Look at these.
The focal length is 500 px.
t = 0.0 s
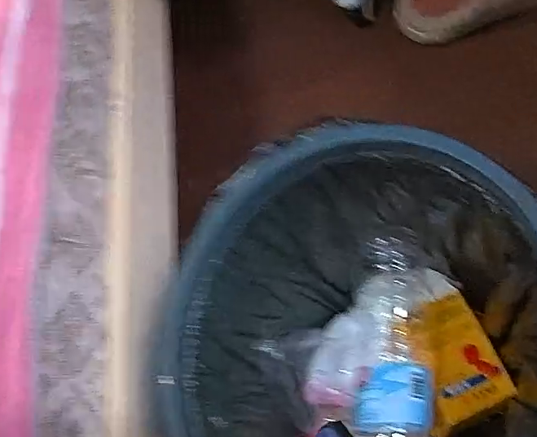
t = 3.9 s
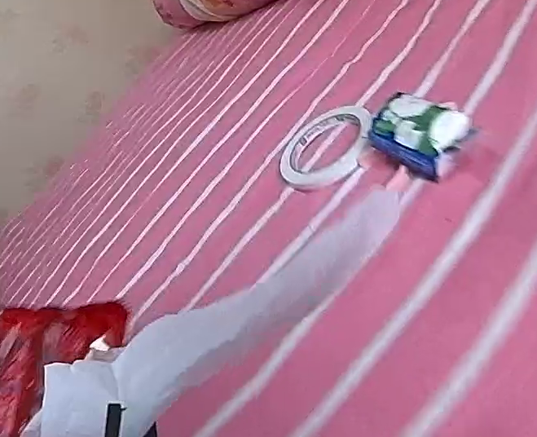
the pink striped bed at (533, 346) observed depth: 9in
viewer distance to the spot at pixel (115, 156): 38in
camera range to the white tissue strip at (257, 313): 5in
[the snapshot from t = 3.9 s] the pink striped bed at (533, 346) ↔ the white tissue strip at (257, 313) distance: 7in
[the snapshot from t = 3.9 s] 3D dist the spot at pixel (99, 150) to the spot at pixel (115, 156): 6in
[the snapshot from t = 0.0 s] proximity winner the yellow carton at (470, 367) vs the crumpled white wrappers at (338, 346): the yellow carton
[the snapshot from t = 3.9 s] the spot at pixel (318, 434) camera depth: 11in
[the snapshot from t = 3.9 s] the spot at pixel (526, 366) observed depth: 9in
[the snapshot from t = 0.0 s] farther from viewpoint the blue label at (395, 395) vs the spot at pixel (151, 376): the spot at pixel (151, 376)
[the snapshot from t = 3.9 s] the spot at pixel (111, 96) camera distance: 66in
